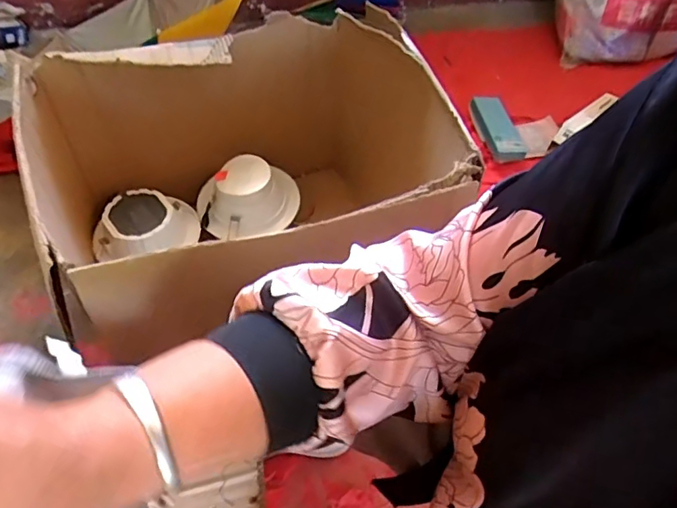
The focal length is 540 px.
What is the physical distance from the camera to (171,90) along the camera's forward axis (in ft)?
2.946

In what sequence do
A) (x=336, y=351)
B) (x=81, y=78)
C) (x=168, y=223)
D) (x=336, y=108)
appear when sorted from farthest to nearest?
(x=336, y=108) > (x=168, y=223) > (x=81, y=78) > (x=336, y=351)

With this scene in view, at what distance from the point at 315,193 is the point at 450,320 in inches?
32.82

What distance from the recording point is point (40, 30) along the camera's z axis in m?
1.480

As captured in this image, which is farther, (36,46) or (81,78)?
(36,46)

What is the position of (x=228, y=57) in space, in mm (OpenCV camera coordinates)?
(-179, -320, 876)

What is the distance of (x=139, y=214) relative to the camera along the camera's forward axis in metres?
0.916

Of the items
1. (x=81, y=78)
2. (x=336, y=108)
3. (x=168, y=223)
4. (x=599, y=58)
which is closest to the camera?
(x=81, y=78)

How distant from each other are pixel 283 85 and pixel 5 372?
0.808 metres

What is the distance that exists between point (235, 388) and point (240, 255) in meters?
0.326

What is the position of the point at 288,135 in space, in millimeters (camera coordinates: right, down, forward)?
(-101, -239, 1081)

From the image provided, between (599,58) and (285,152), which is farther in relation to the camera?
(599,58)

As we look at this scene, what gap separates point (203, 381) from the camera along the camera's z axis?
261 mm

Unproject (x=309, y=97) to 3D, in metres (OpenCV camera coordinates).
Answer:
(-0.055, -0.298, 1.021)

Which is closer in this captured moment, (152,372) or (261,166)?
(152,372)

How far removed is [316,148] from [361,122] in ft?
0.405

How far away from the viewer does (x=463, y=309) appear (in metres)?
0.282

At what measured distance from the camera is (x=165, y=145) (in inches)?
39.64

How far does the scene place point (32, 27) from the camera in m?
1.468

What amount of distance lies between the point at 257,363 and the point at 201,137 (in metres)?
0.824

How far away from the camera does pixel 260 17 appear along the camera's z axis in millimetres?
1627

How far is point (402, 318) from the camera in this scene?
1.011ft

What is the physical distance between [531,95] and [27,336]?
1.342 m
